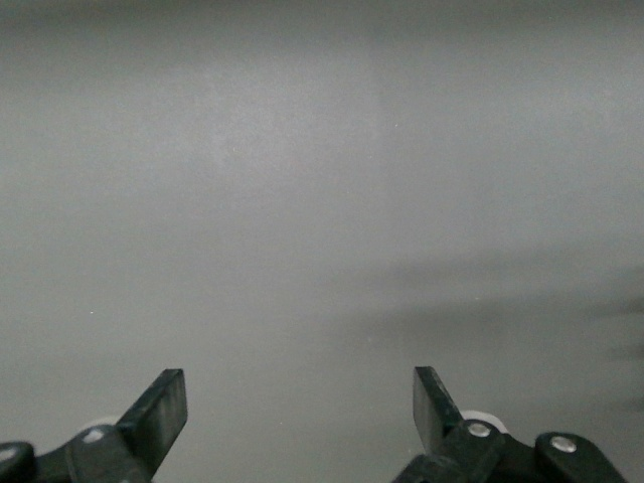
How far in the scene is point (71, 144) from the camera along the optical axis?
524 mm

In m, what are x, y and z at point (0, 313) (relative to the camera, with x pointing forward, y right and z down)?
(0.567, -0.476, 0.099)

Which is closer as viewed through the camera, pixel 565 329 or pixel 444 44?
pixel 444 44

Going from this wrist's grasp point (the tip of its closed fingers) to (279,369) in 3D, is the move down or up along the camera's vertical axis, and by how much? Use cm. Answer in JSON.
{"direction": "down", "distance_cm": 11.7}

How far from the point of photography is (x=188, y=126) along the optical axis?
1.687 ft

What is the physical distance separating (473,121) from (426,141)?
65 millimetres

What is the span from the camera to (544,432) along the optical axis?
0.56m

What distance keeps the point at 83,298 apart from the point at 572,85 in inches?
28.39

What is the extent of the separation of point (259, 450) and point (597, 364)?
50.6 centimetres

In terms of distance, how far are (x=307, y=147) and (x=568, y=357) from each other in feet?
1.53

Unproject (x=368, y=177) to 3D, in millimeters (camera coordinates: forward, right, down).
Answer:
(516, 58, -90)

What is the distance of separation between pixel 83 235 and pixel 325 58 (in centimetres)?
41.1

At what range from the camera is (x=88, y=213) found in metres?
0.54

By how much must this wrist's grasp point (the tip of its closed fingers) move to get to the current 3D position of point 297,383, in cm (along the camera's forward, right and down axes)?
(40.3, -3.0, 13.9)

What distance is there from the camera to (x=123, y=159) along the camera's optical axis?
1.720 feet

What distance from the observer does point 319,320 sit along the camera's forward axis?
1.804ft

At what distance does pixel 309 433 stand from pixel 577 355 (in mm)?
400

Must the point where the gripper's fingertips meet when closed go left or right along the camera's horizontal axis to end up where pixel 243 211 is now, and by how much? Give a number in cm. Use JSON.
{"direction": "left", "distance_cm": 10.1}

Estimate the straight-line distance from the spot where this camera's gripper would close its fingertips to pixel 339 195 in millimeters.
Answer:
381

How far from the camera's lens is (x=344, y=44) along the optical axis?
49.1 cm

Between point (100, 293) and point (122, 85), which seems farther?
point (100, 293)

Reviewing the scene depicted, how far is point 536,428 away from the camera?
1.850ft

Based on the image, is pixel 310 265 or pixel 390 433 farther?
pixel 390 433

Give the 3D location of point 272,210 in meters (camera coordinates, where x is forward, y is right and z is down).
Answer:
(0.528, -0.072, -0.047)

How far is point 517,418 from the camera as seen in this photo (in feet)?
1.84
